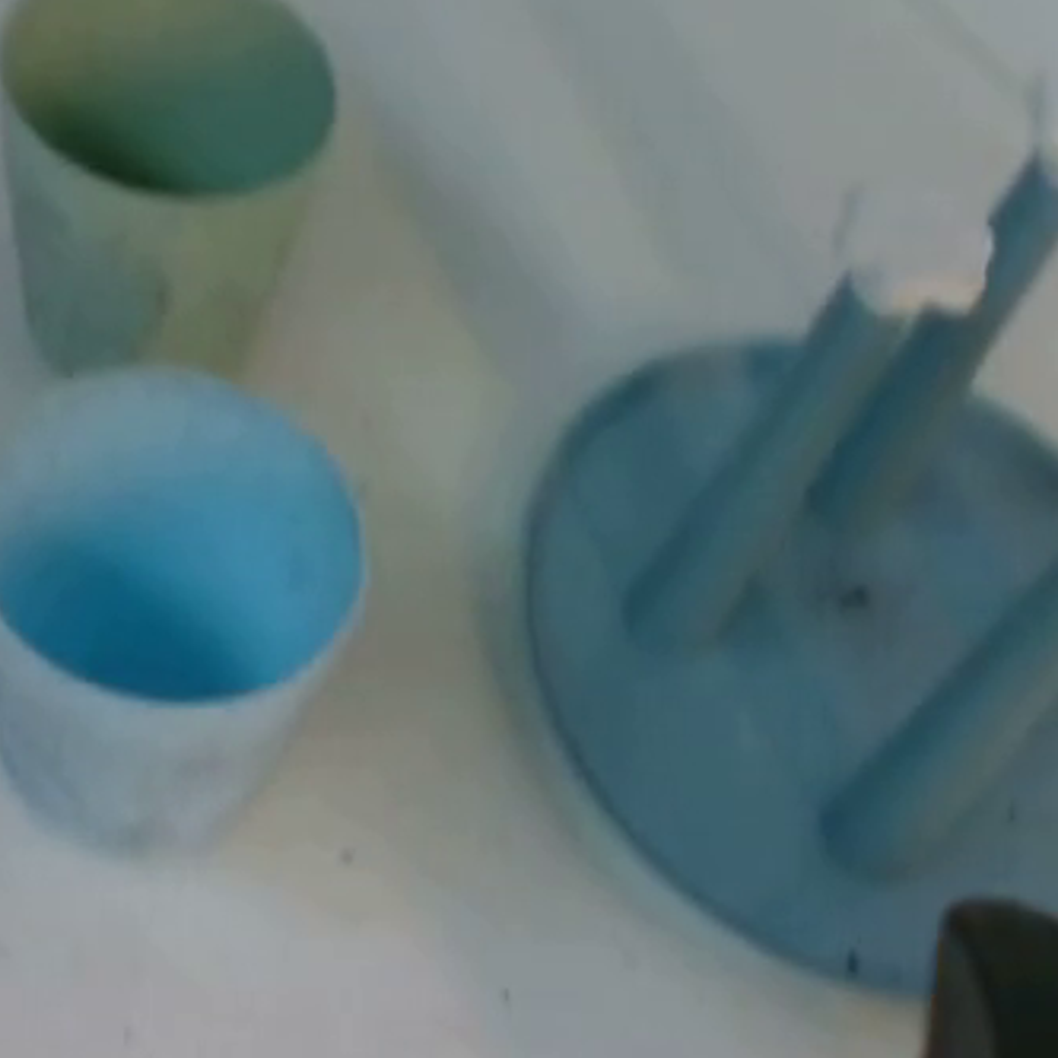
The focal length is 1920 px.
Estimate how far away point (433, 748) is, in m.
0.440
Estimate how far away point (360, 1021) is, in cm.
40.2
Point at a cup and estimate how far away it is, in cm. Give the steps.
Pixel: (169, 96)
Opposite edges: (7, 163), (316, 163)
Apparent size = 316 - 7 = 309 px
Real size: about 6.9 cm
Depth = focal length * real size / apparent size = 1920 * 6.9 / 309 = 42.9 cm
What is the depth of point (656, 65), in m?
0.588
